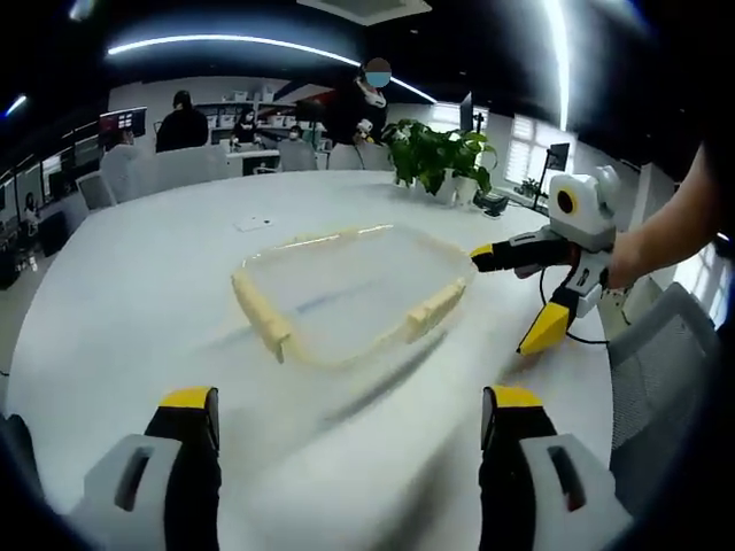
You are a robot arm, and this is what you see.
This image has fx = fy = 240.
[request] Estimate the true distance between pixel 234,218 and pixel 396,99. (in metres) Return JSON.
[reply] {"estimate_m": 6.61}
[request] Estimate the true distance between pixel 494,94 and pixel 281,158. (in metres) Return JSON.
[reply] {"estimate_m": 5.12}
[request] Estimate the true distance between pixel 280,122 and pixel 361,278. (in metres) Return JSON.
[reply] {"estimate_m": 5.71}
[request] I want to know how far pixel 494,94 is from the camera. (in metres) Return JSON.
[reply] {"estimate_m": 3.76}
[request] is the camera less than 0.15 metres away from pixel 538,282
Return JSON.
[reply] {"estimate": false}
